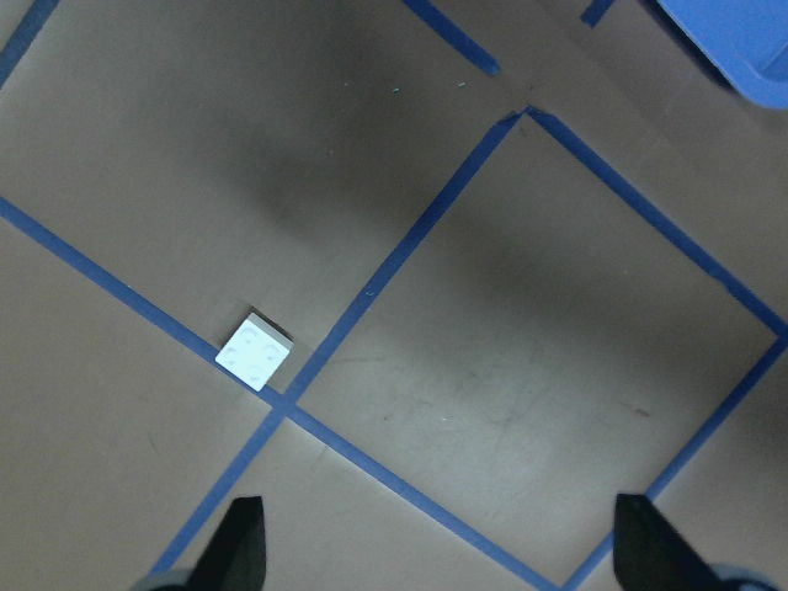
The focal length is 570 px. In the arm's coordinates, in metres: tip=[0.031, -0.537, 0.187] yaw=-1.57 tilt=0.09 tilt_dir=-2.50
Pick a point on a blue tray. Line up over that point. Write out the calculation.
Blue tray: at (740, 33)
Going straight down, the gripper lands at: (399, 334)
Offset right in the image ≈ 0.200 m
Offset up in the image ≈ 0.176 m
Image right, in the arm's axes = (cos(yaw), sin(yaw)) = (cos(-1.57), sin(-1.57)) = (0.001, -1.000)
Image up, in the arm's axes = (-sin(yaw), cos(yaw)) = (1.000, 0.001)
Move = offset right × image right + offset up × image up = 0.200 × (0.001, -1.000) + 0.176 × (1.000, 0.001) = (0.176, -0.200) m
Target = tip + move = (0.031, -0.537) + (0.176, -0.200) = (0.207, -0.737) m
Distance to move = √(0.176² + (-0.200)²) = 0.266 m
Lined up already (within 0.02 m)? 0.266 ≥ 0.02, so no
